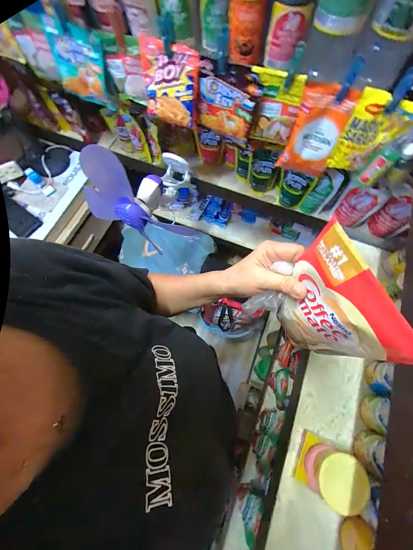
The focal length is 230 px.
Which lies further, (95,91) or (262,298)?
(95,91)

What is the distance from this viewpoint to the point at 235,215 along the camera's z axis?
99.6cm

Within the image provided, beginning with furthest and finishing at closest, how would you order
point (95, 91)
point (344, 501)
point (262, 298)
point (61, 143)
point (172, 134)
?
point (61, 143)
point (172, 134)
point (95, 91)
point (344, 501)
point (262, 298)

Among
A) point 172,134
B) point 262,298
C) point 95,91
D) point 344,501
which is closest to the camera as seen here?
point 262,298

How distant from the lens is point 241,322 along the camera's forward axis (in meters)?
0.929

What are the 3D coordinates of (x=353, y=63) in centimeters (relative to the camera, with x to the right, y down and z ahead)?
(23.2, -33.2, 35.8)

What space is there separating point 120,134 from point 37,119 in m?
0.324

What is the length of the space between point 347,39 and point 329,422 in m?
0.684

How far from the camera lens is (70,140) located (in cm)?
80.2

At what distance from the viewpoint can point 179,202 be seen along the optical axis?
1.018m

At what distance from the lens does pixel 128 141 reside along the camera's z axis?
0.726 m

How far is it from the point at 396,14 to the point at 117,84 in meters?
0.504

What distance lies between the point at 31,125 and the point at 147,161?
1.444 feet

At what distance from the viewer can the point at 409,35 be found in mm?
322

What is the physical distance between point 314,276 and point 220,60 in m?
0.420

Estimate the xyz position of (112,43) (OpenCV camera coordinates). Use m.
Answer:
(-0.178, -0.442, 0.446)

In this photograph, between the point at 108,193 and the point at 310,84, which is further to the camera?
the point at 108,193

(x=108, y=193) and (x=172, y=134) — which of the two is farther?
(x=172, y=134)

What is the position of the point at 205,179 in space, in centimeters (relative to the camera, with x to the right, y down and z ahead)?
(-0.2, -29.1, 70.0)

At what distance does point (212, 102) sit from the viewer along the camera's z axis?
0.465 metres

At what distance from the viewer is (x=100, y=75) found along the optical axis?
0.516m

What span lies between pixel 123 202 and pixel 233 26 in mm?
352

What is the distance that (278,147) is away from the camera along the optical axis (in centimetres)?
55.8
